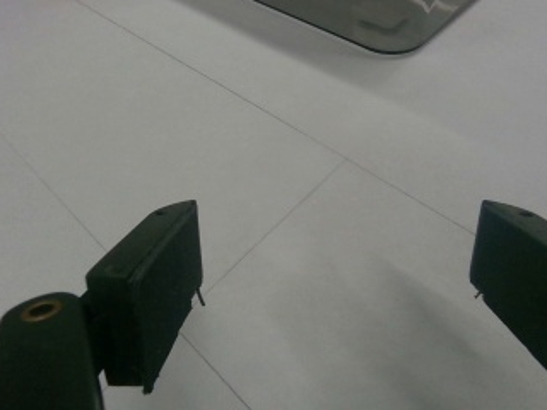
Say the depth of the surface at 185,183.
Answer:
About 0.161 m
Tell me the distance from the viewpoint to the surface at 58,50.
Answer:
About 0.231 m
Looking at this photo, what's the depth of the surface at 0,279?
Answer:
About 0.147 m
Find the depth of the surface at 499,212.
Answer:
About 0.082 m
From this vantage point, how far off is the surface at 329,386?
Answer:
About 0.110 m
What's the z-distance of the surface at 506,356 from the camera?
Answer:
About 0.107 m
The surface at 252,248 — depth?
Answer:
About 0.139 m
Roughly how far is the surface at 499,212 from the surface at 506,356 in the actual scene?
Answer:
About 0.054 m
